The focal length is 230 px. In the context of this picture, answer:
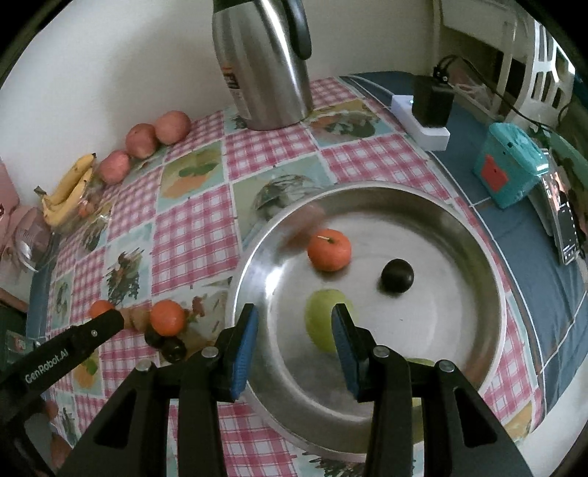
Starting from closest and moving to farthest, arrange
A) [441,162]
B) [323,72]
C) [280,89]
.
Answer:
[441,162] < [280,89] < [323,72]

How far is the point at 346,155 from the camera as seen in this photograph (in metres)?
0.256

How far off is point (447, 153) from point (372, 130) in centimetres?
11.2

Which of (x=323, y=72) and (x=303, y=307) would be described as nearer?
(x=303, y=307)

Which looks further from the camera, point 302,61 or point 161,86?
point 161,86

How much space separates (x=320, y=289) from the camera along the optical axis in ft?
0.633

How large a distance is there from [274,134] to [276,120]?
0.024m

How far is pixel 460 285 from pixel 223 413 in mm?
244

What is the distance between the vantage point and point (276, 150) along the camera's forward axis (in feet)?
0.915

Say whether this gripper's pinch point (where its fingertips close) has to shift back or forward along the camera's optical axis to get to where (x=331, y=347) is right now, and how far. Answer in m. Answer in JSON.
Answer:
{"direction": "forward", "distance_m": 0.026}

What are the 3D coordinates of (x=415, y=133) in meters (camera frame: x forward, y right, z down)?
(0.240, 0.165, -0.161)

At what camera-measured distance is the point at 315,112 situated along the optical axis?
0.312m

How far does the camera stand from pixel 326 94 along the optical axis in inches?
13.32

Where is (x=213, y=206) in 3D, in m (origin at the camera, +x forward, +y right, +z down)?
(0.261, -0.097, -0.057)

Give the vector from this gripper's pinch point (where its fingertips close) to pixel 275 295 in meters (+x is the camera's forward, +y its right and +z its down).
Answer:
(0.065, -0.016, 0.002)

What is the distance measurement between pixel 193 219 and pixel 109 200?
0.275 metres

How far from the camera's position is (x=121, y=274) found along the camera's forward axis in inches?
9.80

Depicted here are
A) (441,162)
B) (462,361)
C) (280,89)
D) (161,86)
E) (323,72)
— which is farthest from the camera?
(323,72)

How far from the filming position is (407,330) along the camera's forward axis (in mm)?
163

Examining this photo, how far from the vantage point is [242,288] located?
17.6cm

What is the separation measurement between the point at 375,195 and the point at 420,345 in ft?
0.457

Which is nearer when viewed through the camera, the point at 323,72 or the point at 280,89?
the point at 280,89

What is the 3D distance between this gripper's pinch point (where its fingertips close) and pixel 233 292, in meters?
0.065

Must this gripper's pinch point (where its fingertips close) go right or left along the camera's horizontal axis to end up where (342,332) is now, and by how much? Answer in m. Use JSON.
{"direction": "right", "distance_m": 0.020}

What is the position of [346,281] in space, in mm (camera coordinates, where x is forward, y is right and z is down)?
(193, 47, 25)

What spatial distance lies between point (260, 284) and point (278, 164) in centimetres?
15.8

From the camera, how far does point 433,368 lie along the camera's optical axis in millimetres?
65
